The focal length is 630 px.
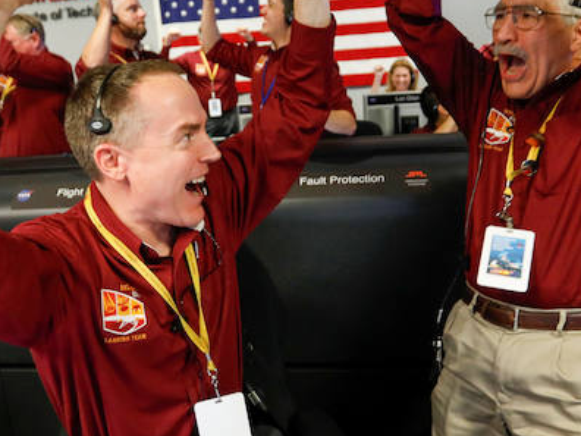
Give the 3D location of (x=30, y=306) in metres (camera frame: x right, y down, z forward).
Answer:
(-0.40, 0.14, 0.97)

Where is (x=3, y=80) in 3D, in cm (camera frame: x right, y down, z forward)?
(-131, -63, 289)

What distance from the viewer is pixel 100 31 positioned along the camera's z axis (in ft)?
8.16

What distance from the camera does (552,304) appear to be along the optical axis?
1172mm

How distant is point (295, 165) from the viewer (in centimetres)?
138

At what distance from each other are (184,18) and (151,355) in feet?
22.0

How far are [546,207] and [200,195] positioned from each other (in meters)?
0.65

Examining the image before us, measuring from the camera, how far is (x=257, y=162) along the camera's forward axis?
4.41ft

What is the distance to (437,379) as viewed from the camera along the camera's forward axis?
144cm

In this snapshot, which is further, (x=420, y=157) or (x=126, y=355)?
(x=420, y=157)

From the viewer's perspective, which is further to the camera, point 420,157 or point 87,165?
point 420,157

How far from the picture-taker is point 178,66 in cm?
117

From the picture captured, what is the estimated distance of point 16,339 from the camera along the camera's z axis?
1.00m

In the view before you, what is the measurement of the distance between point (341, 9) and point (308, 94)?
5.95 m

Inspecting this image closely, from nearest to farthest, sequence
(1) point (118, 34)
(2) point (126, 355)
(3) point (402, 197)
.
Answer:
(2) point (126, 355) → (3) point (402, 197) → (1) point (118, 34)

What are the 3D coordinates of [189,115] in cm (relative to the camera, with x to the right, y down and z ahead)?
(-18, -18, 111)

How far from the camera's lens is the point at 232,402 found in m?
1.16

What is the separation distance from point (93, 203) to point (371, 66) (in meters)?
6.17

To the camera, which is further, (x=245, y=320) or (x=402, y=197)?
(x=402, y=197)

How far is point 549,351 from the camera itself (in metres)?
1.15

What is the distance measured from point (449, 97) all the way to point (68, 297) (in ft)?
3.02

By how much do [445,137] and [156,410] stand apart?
1.18 metres

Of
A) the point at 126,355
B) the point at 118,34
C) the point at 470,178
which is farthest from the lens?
the point at 118,34
